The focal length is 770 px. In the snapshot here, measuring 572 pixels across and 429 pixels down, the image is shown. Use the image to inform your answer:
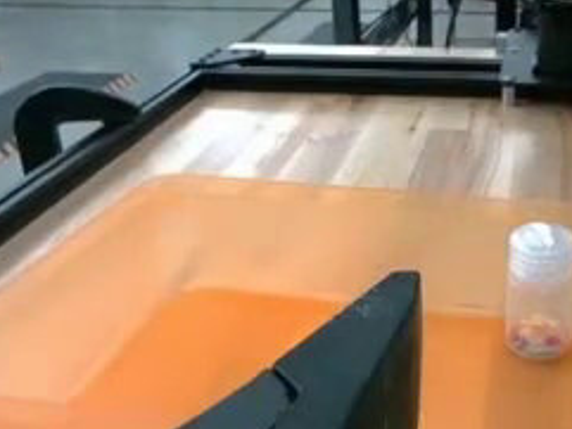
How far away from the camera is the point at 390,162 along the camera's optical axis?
612 millimetres

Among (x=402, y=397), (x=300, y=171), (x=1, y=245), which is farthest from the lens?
(x=300, y=171)

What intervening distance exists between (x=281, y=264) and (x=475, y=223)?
0.387 feet

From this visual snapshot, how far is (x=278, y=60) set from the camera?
2.758ft

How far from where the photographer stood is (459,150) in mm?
619

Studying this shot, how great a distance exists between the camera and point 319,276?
445mm

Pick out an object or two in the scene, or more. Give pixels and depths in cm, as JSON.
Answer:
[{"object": "basket", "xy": [205, 344], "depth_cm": 41.8}]

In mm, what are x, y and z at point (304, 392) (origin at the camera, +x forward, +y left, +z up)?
(74, -2, -17)

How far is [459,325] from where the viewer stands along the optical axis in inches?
15.76

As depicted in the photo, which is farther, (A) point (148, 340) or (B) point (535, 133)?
(B) point (535, 133)

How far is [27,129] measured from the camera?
0.710 metres

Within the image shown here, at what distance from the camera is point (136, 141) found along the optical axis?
0.704 m

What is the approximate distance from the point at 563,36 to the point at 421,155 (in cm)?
20.6

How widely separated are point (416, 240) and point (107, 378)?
16.6 centimetres

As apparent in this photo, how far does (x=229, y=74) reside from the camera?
0.817m

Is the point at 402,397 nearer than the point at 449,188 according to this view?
Yes

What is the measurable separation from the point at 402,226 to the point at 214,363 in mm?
117

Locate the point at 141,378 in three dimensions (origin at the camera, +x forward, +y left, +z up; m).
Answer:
(0.401, 0.066, -0.079)
